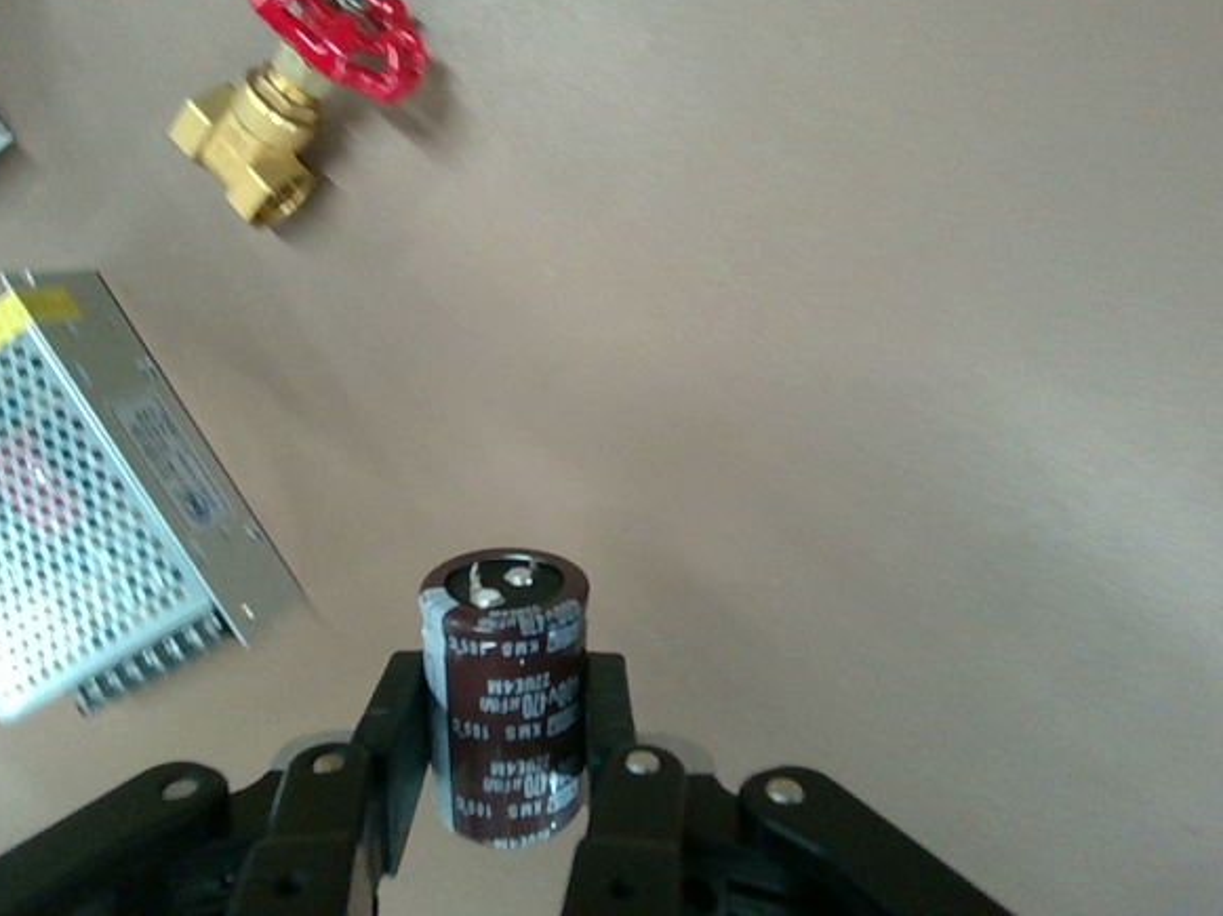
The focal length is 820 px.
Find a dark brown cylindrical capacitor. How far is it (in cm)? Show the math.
Position in the image: (504, 611)
Endpoints: (504, 550), (504, 847)
Size in pixels = 847 - 550 = 297 px
Real size ~ 5.3 cm
Distance from the camera = focal length * real size / size in pixels = 820 * 5.3 / 297 = 14.6 cm
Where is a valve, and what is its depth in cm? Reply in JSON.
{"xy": [350, 36], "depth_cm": 20.0}
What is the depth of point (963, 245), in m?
0.23
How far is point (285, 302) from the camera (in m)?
0.26
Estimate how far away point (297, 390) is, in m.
0.27
